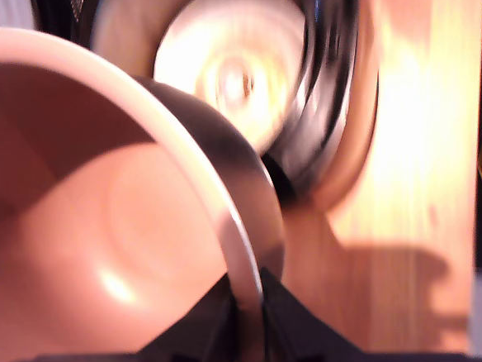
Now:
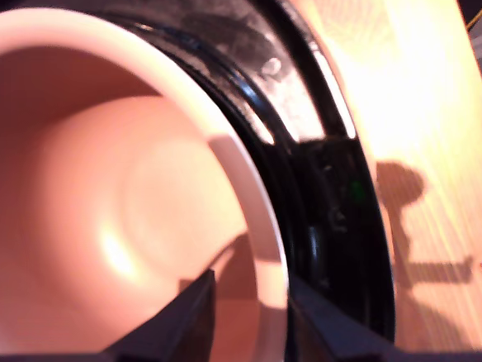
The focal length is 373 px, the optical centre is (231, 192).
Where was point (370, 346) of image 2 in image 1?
on the gripper
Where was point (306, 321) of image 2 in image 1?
on the gripper
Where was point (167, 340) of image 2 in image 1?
on the gripper
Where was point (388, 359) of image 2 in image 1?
on the gripper
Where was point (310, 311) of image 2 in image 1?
on the gripper
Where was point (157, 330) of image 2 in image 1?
on the gripper
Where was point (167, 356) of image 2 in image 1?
on the gripper
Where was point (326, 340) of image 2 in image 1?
on the gripper
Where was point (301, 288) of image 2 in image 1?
on the gripper
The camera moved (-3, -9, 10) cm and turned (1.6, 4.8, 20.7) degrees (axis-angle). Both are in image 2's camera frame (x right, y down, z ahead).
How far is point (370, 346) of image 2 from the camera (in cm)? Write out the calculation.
Match in image 1: it moves with the camera, so can't triangulate
Estimated depth ≈ 8.0 cm
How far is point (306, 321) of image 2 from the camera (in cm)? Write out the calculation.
Match in image 1: it moves with the camera, so can't triangulate
Estimated depth ≈ 9.7 cm
